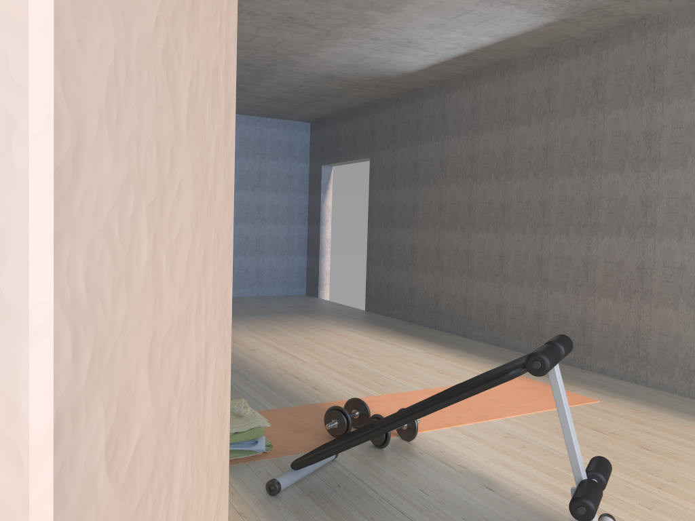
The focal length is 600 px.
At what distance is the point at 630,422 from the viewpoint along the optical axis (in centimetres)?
367

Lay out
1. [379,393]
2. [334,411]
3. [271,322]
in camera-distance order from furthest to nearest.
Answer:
[271,322] > [379,393] > [334,411]

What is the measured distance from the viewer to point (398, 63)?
5.97 m

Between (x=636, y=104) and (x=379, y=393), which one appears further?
(x=636, y=104)

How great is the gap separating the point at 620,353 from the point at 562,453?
75.7 inches

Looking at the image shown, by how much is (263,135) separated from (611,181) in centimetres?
577

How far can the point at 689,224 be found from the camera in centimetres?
424

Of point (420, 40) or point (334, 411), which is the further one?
point (420, 40)

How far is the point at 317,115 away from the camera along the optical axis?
8.97m

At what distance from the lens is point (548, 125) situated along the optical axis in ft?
17.6

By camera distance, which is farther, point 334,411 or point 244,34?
point 244,34

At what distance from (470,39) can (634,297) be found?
8.25 feet

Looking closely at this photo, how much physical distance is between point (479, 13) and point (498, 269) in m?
2.44

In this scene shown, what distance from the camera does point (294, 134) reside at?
31.2 feet

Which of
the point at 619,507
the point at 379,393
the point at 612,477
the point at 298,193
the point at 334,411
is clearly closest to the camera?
the point at 619,507

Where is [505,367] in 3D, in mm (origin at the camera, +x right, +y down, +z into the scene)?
(573, 388, 2184)

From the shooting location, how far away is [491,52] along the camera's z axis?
5510mm

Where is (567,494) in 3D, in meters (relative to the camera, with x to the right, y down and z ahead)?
(0.97, 1.02, 2.64)

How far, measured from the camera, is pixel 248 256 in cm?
929

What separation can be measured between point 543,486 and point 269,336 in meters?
3.76

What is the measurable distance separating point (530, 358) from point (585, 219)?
3379 mm

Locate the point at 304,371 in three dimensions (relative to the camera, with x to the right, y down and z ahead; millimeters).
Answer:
(-336, 865, 4694)

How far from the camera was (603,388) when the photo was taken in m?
4.45
